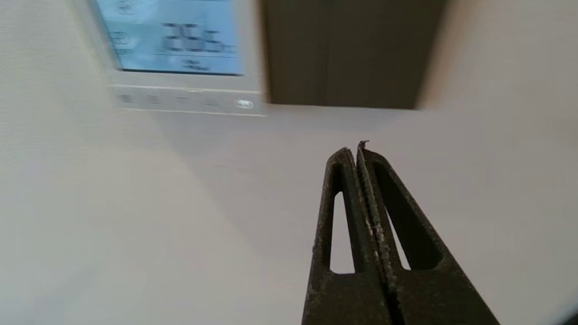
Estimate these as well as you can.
Tell me the distance between the camera and pixel (180, 114). Use centimeters. Answer: 23.0 centimeters
Tell me the distance between the camera and the panel seen at (169, 27). Use centimeters. Answer: 17.4 centimeters
Tell me the distance between the camera and the buttons seen at (186, 100). Use centimeters. Answer: 20.0 centimeters
Tell me the distance between the camera and pixel (80, 218). Use centimeters. Answer: 30.7 centimeters
Tell me the distance between the camera and pixel (102, 37). Use centimeters. Answer: 18.0 centimeters
Tell me the distance between the camera and pixel (110, 198). Use centimeters. Answer: 29.1 centimeters
Need the closer of pixel (409, 50) and pixel (88, 96) to the camera. Answer: pixel (409, 50)
